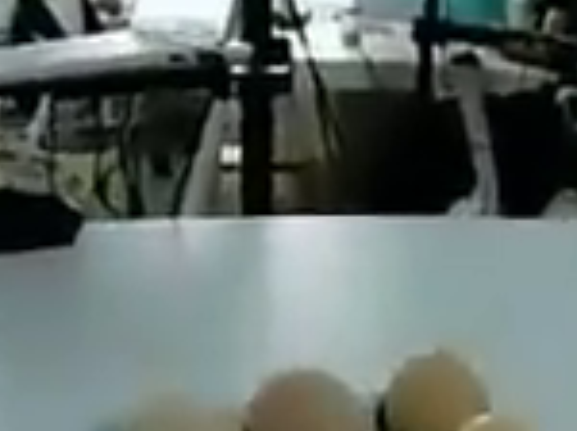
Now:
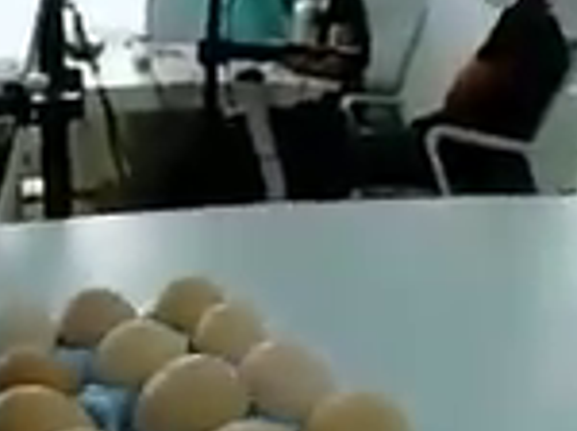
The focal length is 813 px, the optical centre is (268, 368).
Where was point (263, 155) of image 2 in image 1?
[476, 144]
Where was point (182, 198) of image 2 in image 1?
[386, 197]
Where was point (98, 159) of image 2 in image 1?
[304, 133]
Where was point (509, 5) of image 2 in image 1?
out of view
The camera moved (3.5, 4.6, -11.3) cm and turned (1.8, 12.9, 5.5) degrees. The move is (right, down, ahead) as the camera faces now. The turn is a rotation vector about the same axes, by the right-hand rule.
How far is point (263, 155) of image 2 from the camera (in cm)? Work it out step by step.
Same point in image 1: (476, 144)
Lens distortion: too large to triangulate
Estimated depth ≈ 228.5 cm
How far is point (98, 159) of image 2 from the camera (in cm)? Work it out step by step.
Same point in image 1: (304, 133)
Lens distortion: too large to triangulate
Estimated depth ≈ 250.8 cm
